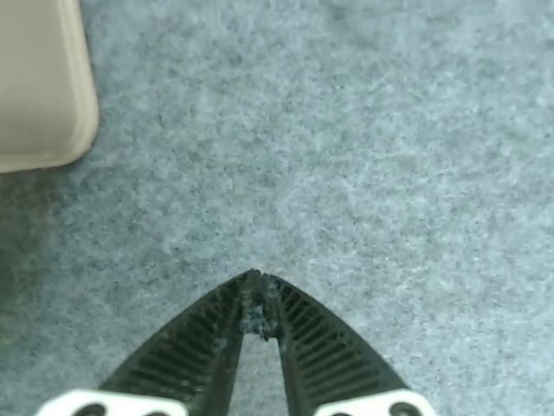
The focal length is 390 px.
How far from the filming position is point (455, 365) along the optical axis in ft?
0.466

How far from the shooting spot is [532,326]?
0.139m

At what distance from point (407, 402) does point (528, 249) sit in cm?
8.7

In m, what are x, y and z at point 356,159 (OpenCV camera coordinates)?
(0.024, -0.017, 0.135)

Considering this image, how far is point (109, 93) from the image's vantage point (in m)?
0.139

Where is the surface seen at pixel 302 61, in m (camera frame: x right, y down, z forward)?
(0.005, -0.050, 0.133)

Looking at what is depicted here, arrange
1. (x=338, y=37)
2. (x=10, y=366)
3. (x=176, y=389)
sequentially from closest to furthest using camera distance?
(x=176, y=389) → (x=338, y=37) → (x=10, y=366)

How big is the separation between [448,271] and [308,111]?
7.5cm

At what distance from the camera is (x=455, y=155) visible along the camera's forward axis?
5.22 inches

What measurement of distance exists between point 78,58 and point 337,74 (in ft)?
0.289

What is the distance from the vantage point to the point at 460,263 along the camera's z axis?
13.7cm

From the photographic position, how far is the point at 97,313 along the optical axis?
0.148 meters

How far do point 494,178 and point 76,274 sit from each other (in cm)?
15.4

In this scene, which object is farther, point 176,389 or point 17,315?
point 17,315

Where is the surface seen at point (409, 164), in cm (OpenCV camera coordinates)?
(4.2, -1.5, 13.4)

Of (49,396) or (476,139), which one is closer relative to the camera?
(476,139)

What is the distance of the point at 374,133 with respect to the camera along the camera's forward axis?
0.438 feet

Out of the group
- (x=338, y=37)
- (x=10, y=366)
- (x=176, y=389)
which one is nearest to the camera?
(x=176, y=389)

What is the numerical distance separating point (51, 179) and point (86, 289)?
0.043 m

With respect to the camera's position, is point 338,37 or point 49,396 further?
point 49,396

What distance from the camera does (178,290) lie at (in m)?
0.145

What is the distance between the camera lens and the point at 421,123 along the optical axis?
0.433 ft
